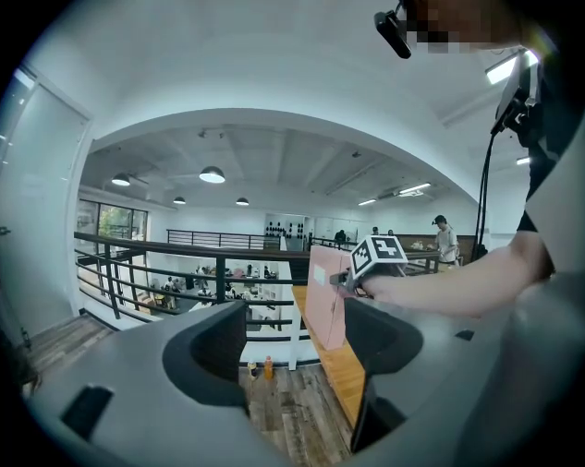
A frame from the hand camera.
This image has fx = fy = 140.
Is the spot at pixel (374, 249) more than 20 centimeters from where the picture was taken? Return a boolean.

true

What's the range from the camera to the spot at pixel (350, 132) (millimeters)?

1102 millimeters

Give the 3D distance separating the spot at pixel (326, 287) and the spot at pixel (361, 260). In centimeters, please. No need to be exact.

20 centimeters

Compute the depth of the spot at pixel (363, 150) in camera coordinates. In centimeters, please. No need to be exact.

320 centimeters

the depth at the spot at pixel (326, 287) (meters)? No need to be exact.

0.41 meters

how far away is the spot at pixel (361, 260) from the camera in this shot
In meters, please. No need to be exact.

0.25 meters

